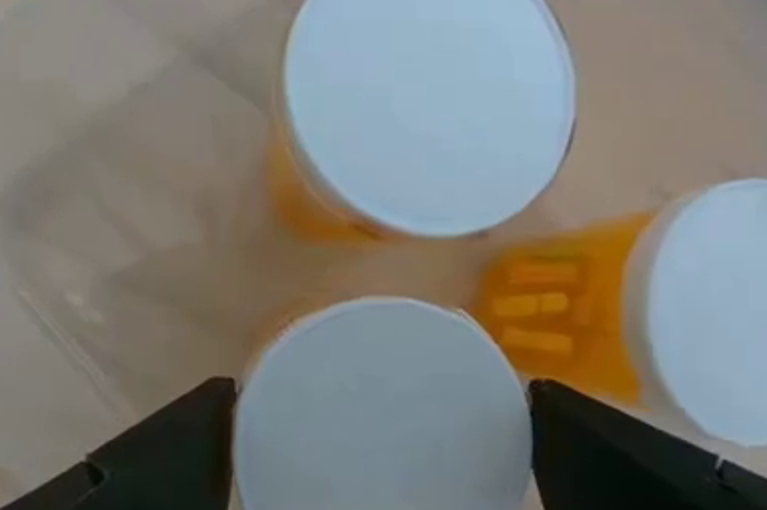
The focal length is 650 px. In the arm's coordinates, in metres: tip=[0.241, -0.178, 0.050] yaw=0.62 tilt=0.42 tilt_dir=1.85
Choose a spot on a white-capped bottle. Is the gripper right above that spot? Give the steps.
White-capped bottle: at (385, 447)
Where the gripper would land: (392, 404)
Gap right in the image ≈ -0.004 m
Gap up in the image ≈ -0.006 m
Image right, in the arm's axes = (cos(yaw), sin(yaw)) = (cos(0.62), sin(0.62)) = (0.814, 0.581)
Image up, in the arm's axes = (-sin(yaw), cos(yaw)) = (-0.581, 0.814)
Move = gap right × image right + gap up × image up = -0.004 × (0.814, 0.581) + (-0.006) × (-0.581, 0.814) = (0.000, -0.007) m
New position = tip + move = (0.241, -0.178) + (0.000, -0.007) = (0.241, -0.185) m
Length of the move = √(0.000² + (-0.007)²) = 0.007 m
Lined up (within 0.02 m)? 0.007 < 0.02, so yes
